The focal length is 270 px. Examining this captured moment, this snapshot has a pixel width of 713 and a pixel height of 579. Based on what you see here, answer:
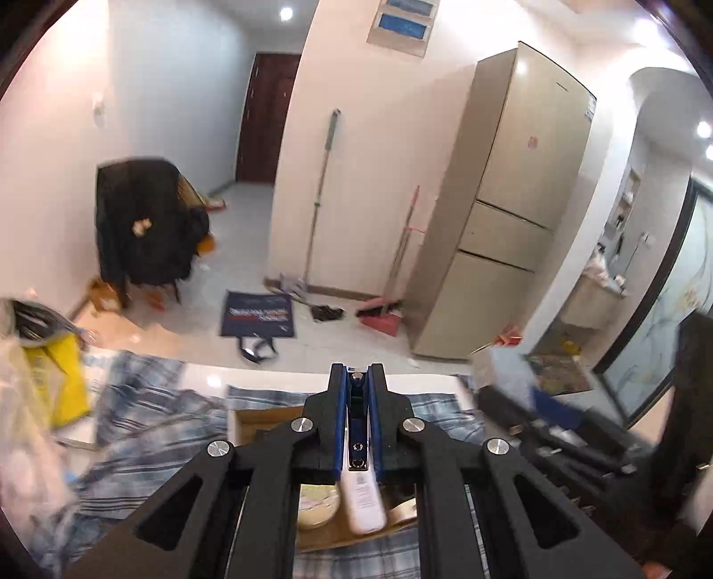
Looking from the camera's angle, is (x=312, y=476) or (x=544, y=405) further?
(x=544, y=405)

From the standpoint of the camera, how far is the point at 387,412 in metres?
0.086

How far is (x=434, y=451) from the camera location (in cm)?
6.6

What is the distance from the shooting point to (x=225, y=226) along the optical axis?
242.9cm

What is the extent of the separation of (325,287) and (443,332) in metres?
0.815

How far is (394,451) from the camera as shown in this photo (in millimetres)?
70

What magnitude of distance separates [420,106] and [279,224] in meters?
1.066

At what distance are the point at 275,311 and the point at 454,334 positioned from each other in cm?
105.9

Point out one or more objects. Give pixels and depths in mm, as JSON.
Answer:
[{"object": "remote", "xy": [363, 499], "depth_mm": 247}, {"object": "fridge", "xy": [526, 201], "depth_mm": 1013}]

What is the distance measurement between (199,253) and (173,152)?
1.103m

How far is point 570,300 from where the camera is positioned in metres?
1.481

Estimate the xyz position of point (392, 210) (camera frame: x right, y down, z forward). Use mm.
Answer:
(212, -525, 1523)

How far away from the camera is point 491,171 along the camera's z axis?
0.956 metres

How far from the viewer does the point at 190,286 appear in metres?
1.601

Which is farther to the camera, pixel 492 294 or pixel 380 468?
pixel 492 294

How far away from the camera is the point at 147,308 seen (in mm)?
1330

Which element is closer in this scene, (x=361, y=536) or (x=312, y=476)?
(x=312, y=476)

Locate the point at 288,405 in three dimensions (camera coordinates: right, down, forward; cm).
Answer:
(-9.8, 15.0, 36.7)
